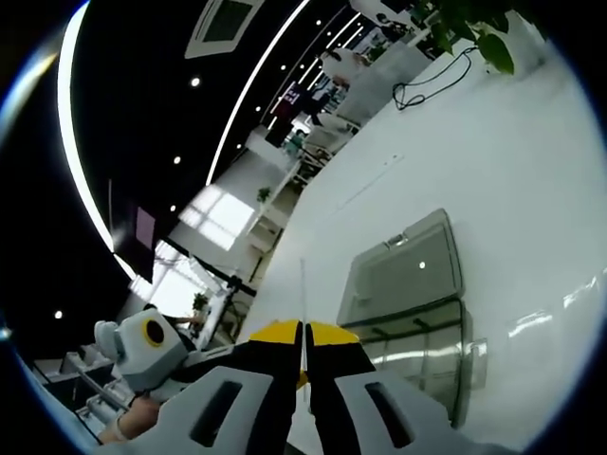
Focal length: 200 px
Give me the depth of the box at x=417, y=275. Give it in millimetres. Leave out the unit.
188
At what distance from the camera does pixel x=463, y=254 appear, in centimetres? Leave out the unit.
16.9
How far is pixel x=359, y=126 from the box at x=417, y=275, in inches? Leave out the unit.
72.6
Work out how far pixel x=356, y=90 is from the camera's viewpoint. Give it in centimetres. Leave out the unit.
84.2
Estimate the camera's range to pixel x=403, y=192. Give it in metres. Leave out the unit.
0.336
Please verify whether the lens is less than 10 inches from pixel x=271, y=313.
No.
